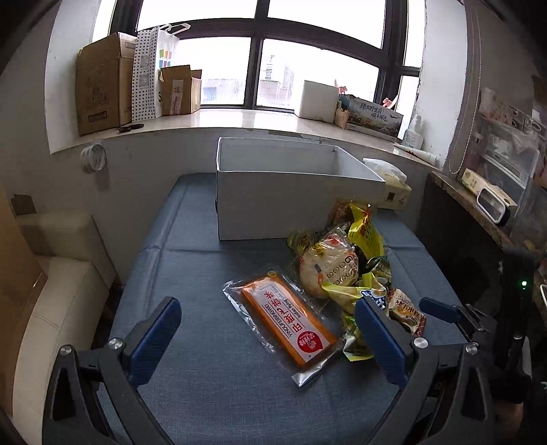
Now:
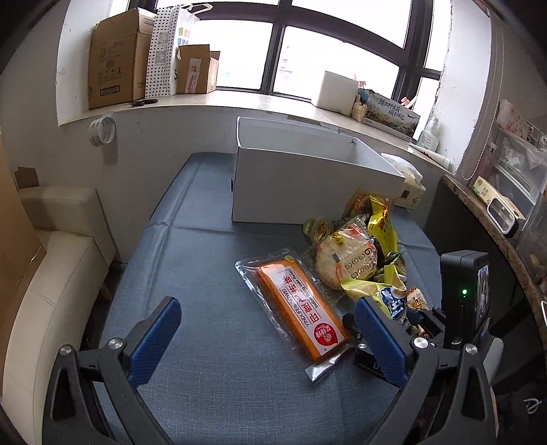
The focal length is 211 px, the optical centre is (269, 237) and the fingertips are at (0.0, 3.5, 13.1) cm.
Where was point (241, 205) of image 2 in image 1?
[226, 224]
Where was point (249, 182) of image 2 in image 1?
[232, 202]
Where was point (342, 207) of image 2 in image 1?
[325, 217]
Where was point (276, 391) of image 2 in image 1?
[266, 397]
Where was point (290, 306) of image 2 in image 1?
[273, 319]
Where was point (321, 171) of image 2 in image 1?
[301, 185]
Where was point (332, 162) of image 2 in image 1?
[311, 176]
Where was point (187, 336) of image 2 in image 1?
[181, 349]
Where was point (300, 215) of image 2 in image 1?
[284, 228]
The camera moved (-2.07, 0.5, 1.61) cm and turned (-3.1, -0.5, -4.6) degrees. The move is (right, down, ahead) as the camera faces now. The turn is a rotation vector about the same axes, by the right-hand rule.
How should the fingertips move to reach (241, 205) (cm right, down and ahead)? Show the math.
In image 1: (226, 224)
Lens distortion: small
Corrected for the turn = (226, 224) rotated by (3.1, 0.5, 4.6) degrees = (229, 209)
Disparity in x = 229 - 241 = -12 px
Pixels from centre = 229 - 269 = -40 px
Depth = (focal length * move right - pixels from centre * move ahead) / disparity = (211 * (-2.07) - (-40) * 1.61) / (-12) = (-436.77 - (-64.4)) / (-12) = -372.37 / (-12) = 31.0 cm
Right of the camera = (x - centre x) * depth / focal length = (241 - 269) * 31.0 / 211 = -4.1 cm
Down from the camera = (y - centre y) * depth / focal length = (205 - 237) * 31.0 / 211 = -4.7 cm
From the fingertips = (right, down, depth) - fingertips = (-4.1, -4.7, 31.0) - (0.0, 3.5, 13.1) = (-4.1, -8.2, 17.9) cm
Would closing now pinch that exact spot? no
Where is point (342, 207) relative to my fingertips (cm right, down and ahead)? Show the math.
In image 1: (325, 217)
Lens distortion: too large to triangulate
Estimated depth ~ 32.9 cm
Right of the camera ~ 12.0 cm
Down from the camera ~ -4.8 cm
From the fingertips = (right, down, depth) - fingertips = (12.0, -4.8, 32.9) - (0.0, 3.5, 13.1) = (12.0, -8.3, 19.8) cm
Would closing now pinch that exact spot? no
